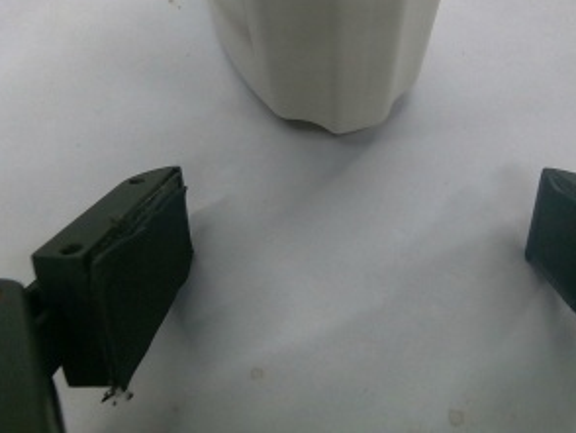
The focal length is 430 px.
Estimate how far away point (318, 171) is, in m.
0.112
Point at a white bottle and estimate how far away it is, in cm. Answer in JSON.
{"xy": [322, 24], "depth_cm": 8.2}
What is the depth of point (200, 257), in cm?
10.2
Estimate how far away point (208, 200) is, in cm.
10.8
